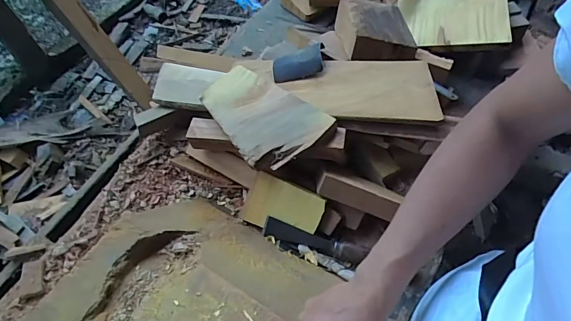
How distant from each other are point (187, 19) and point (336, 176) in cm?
152.0

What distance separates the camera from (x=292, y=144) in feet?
2.144

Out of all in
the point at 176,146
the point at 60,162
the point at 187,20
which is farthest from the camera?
the point at 187,20

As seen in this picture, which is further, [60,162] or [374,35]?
[60,162]

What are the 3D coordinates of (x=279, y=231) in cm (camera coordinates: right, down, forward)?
(-1.0, 12.5, 68.5)

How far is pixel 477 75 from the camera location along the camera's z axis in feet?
3.044

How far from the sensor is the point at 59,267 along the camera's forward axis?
68.7cm

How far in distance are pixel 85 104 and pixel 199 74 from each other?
980 mm

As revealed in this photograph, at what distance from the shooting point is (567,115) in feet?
1.080

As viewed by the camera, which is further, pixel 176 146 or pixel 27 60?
pixel 27 60

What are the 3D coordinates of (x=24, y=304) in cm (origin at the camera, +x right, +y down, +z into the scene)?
(-43.6, 24.1, 65.1)

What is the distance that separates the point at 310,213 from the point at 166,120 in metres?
0.364

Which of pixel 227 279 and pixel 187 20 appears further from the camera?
pixel 187 20

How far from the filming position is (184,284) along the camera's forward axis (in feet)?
1.659

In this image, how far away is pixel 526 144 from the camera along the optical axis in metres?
0.349

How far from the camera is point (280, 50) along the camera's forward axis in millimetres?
924

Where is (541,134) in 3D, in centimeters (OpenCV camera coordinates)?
(22.5, -2.3, 34.3)

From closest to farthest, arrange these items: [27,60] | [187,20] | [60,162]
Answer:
[60,162]
[27,60]
[187,20]

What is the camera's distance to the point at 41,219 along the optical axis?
1338 mm

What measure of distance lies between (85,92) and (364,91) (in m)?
1.377

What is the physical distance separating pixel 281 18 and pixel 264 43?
8.0cm

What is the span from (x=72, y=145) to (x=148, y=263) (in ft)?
3.721

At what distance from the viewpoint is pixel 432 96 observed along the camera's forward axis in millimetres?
677
